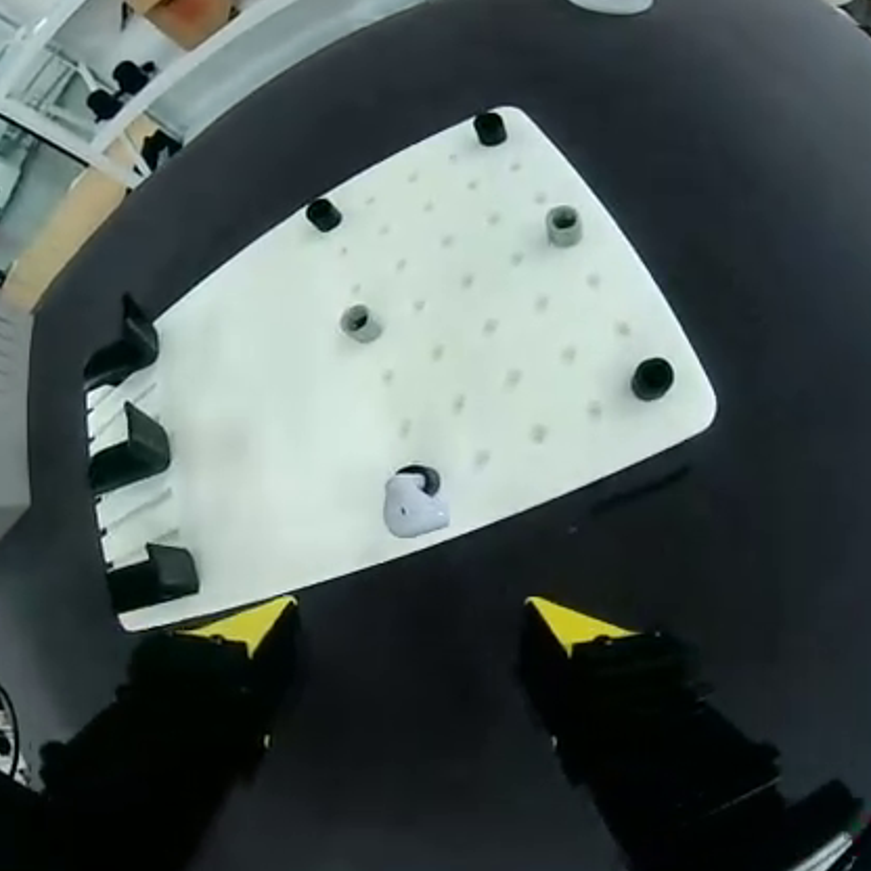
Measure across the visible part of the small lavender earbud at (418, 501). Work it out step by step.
Actual size ≈ 1.7 cm
Opposite edges: (384, 501), (444, 501)
Size in the image = 444 - 384 = 60 px
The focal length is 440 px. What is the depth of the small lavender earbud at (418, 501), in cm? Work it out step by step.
Depth = focal length · actual size / size in the image = 440 · 1.7 / 60 = 12.5 cm
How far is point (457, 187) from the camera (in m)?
0.157
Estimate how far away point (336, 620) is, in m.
0.159
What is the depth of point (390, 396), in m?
0.154
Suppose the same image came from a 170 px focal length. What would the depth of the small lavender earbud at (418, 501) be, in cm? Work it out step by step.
Depth = focal length · actual size / size in the image = 170 · 1.7 / 60 = 4.8 cm
